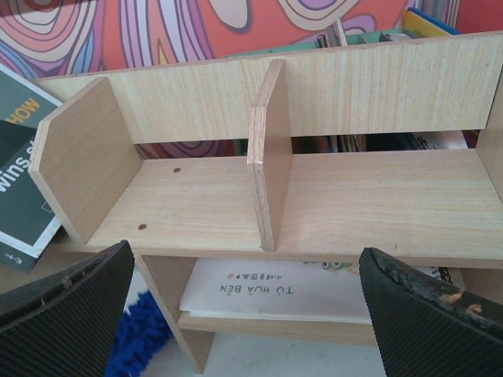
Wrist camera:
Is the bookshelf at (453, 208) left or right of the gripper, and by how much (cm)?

17.1 cm right

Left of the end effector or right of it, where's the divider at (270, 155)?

right

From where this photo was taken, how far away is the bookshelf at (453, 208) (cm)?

~30.1 cm

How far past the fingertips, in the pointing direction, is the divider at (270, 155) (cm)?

~12.2 cm

